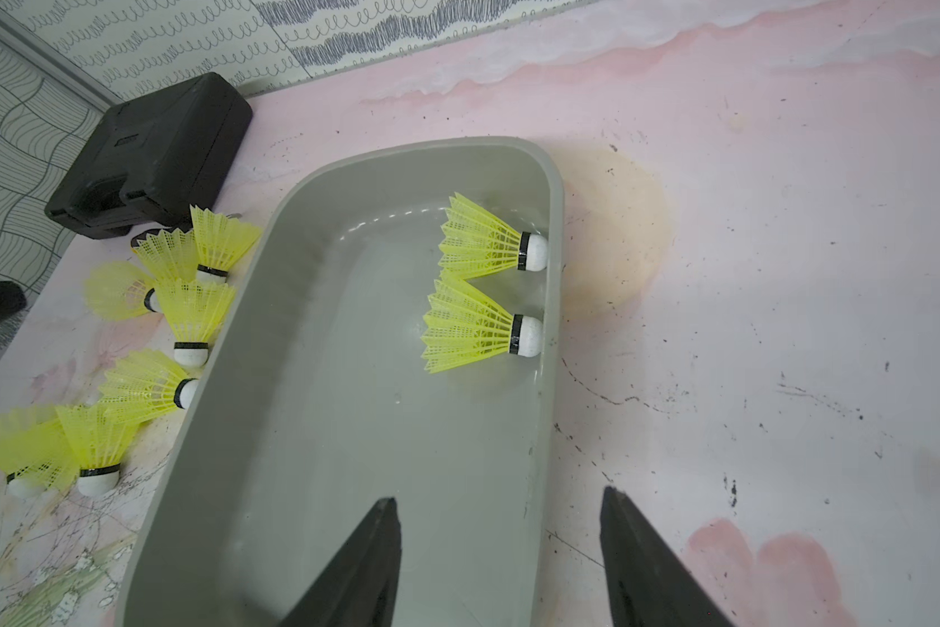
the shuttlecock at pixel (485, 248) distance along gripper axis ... 7.5 inches
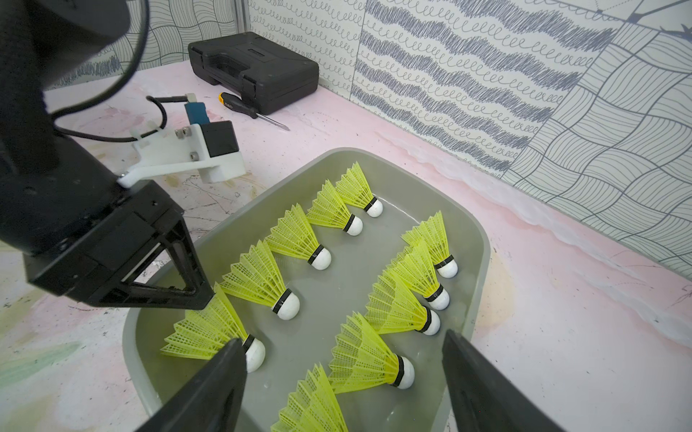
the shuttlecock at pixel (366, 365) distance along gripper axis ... 2.6 inches
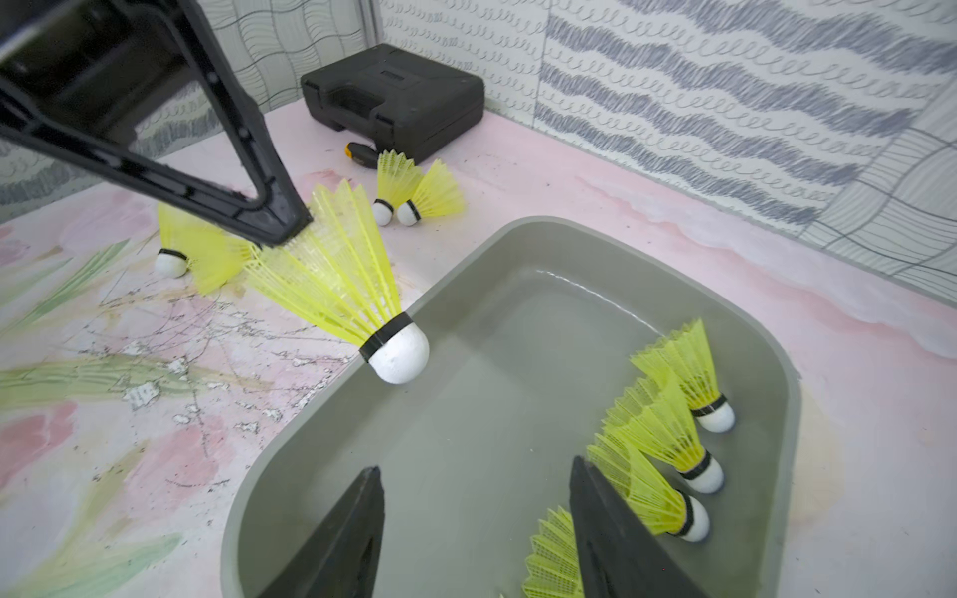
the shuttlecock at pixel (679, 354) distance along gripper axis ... 5.9 inches
